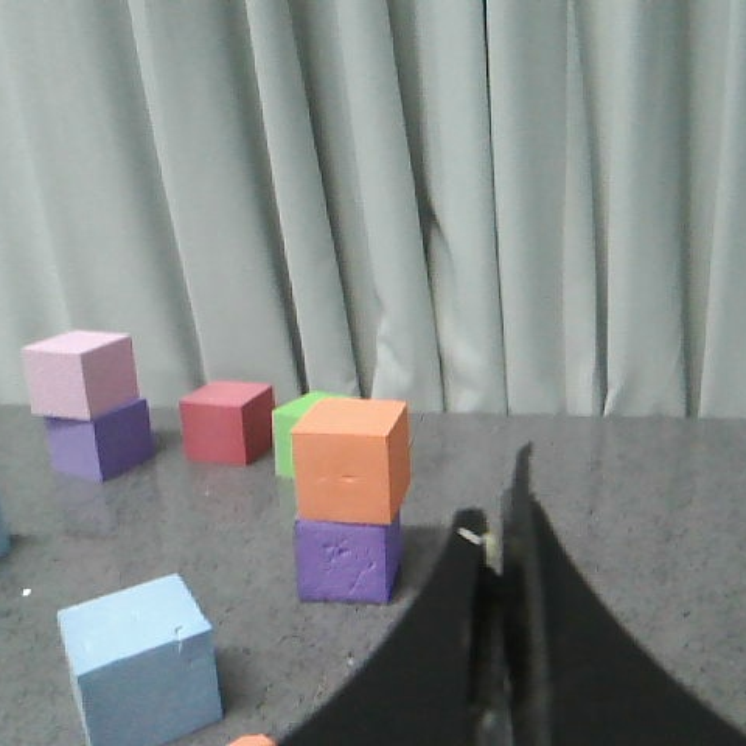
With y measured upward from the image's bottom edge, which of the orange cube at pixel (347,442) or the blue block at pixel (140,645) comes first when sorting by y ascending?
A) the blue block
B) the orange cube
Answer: A
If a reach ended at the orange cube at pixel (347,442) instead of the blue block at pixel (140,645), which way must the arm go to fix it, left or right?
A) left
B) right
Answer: A
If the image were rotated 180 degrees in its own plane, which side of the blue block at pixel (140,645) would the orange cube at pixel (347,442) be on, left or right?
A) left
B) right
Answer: A
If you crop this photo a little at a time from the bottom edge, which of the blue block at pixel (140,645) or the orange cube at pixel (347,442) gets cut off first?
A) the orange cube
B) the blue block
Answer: B
